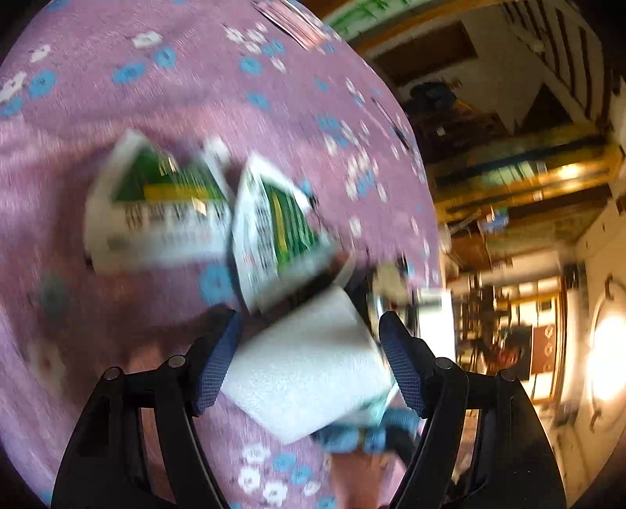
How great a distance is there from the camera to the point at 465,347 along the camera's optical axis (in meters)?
2.730

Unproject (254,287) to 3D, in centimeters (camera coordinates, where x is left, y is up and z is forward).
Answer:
(2.8, -1.6, 11.7)

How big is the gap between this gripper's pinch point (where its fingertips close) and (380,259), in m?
0.137

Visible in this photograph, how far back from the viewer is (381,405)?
117 mm

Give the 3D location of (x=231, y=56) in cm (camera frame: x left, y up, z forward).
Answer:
(6.6, 16.7, 14.3)

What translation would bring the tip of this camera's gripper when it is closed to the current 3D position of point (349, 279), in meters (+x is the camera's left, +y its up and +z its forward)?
(-0.024, 0.021, 0.011)

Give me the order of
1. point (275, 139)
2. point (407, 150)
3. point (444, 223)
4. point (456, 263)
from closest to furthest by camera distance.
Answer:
point (275, 139), point (407, 150), point (444, 223), point (456, 263)

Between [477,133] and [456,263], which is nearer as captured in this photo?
[477,133]

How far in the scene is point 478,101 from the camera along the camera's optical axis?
9.355 feet

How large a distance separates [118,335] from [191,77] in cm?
16.0

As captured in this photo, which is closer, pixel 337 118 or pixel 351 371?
pixel 351 371

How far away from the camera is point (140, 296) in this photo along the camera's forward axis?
0.282 feet

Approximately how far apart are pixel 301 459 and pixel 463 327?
349.9 centimetres

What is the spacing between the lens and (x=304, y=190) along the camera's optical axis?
17.4 cm

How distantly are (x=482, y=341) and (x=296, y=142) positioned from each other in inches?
139.67

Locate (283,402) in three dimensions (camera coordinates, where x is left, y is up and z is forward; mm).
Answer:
(13, -71, 102)

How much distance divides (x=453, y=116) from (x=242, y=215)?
3421 mm

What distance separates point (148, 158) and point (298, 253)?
0.091m

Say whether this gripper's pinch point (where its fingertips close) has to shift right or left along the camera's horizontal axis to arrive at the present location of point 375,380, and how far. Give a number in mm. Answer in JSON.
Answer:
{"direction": "right", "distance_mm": 33}

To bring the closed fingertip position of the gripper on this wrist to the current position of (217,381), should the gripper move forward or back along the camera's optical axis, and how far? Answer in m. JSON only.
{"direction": "back", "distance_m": 0.051}

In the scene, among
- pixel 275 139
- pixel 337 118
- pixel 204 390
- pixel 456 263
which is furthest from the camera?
pixel 456 263

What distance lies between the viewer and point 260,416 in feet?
0.336

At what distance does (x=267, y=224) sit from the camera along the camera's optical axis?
12.1cm

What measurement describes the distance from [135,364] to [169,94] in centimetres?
14.8

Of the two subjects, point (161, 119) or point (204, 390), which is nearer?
point (204, 390)

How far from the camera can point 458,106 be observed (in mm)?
2150

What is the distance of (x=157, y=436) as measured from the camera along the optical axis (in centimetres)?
7.1
